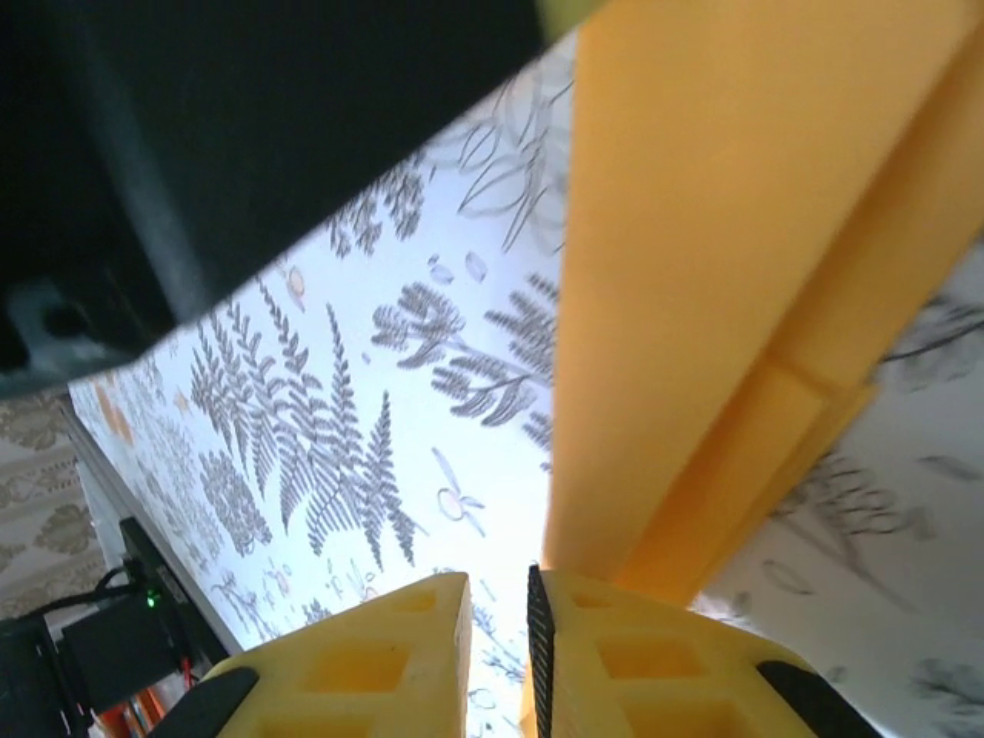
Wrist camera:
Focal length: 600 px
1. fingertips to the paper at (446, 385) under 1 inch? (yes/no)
no
